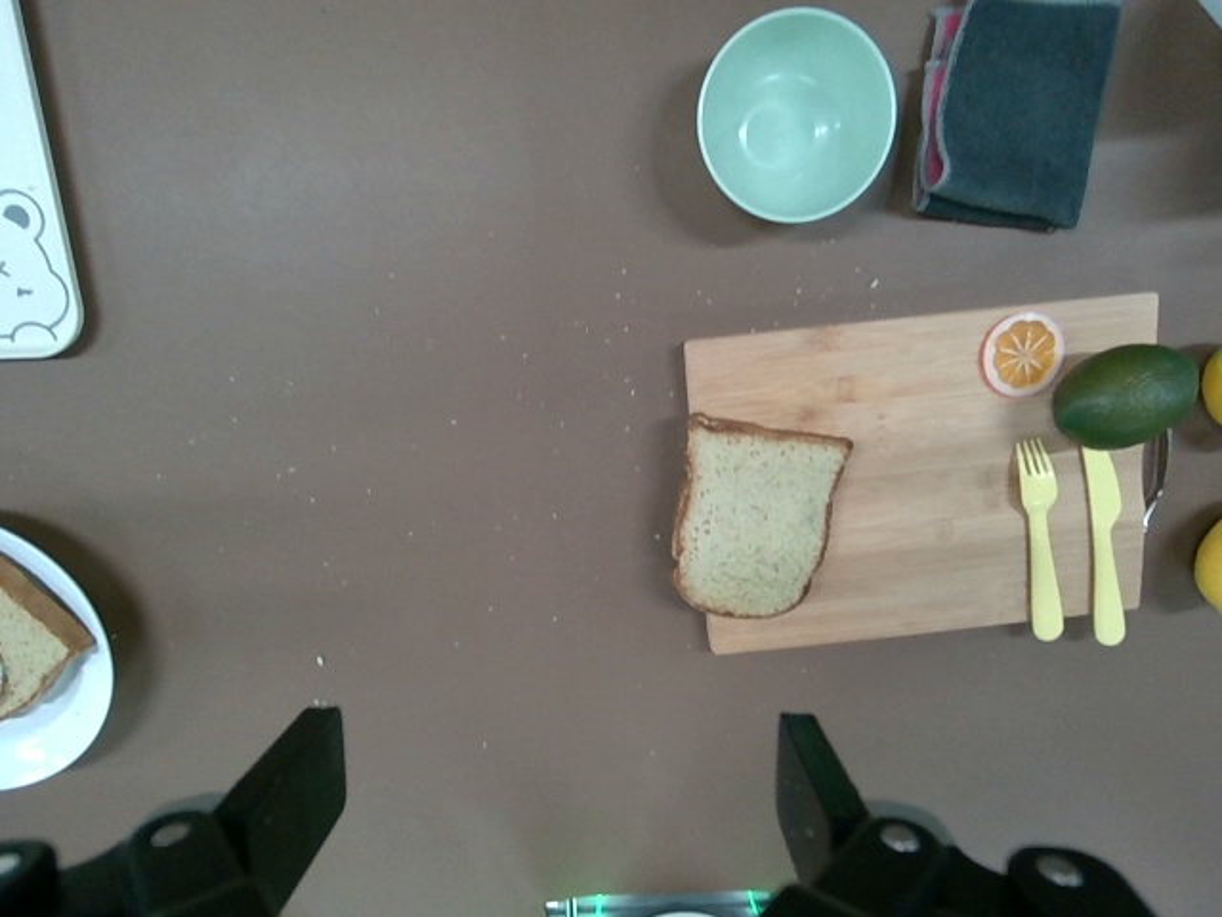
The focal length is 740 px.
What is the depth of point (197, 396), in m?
0.534
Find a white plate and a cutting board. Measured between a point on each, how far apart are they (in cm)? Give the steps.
White plate: pixel (52, 734), depth ≈ 56.7 cm
Cutting board: pixel (927, 549), depth ≈ 54.9 cm
Offset in the image plane ≈ 68.4 cm
Depth offset = 56.7 − 54.9 = 1.8 cm
Total distance = √(offset in the image plane² + depth offset²) = √(68.4² + 1.8²) = 68.4 cm
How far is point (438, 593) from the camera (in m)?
0.570
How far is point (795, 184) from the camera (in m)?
0.484
